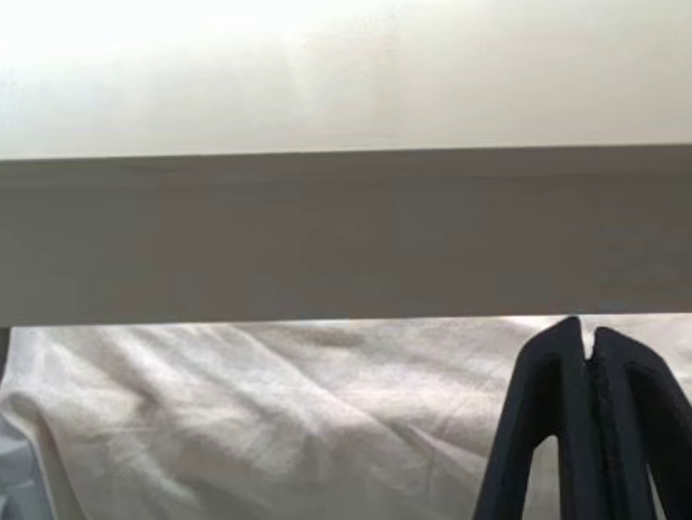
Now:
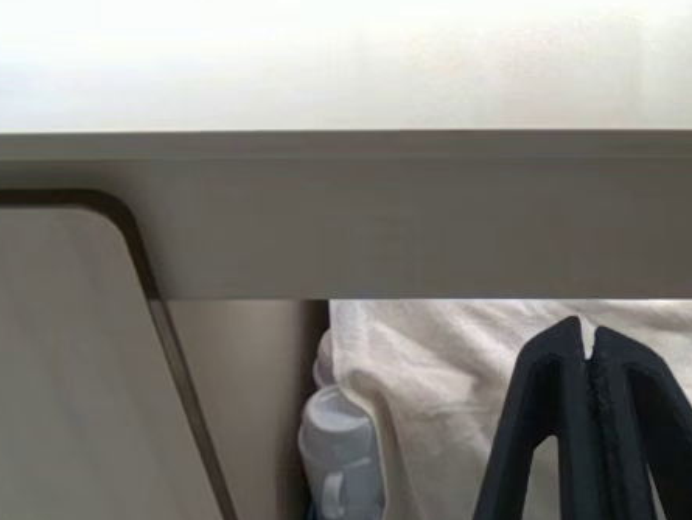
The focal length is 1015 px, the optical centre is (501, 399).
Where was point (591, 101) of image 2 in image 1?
[21, 131]
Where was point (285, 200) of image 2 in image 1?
out of view
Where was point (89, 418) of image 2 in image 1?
out of view
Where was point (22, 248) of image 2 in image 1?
out of view
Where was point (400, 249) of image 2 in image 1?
out of view
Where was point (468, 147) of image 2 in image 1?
out of view
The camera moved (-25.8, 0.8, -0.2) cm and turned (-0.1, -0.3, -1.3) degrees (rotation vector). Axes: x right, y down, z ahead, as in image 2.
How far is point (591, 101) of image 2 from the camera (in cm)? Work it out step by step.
Match in image 1: (21, 131)
Lens distortion: small
With the camera's turn undone = (21, 131) rotated by (0.1, 0.3, 1.3) degrees = (33, 119)
Parallax in x = 33 - 591 = -558 px
Pixels from centre = 33 - 501 = -468 px
Depth = (focal length * move right - pixels from centre * move ahead) / parallax = (1015 * (-25.8) - (-468) * (-0.2)) / (-558) = (-26187 - 93.6) / (-558) = -26280.6 / (-558) = 47.1 cm
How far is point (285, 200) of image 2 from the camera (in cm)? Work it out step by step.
Match in image 1: out of view, so can't triangulate
Depth ~ 48.6 cm
